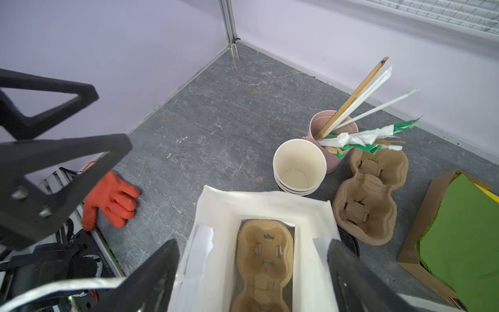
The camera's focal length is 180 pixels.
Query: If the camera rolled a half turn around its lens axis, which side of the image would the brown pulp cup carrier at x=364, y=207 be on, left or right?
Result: left
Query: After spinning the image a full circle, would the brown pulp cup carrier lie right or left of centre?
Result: right
